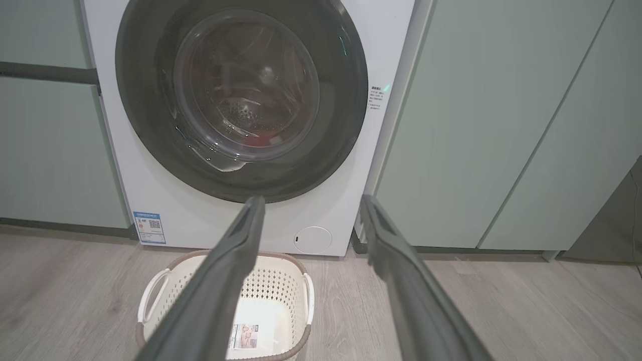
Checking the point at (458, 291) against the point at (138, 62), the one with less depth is the point at (138, 62).
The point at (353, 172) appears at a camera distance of 61.3 cm.
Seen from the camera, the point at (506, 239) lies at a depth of 81.4 cm.
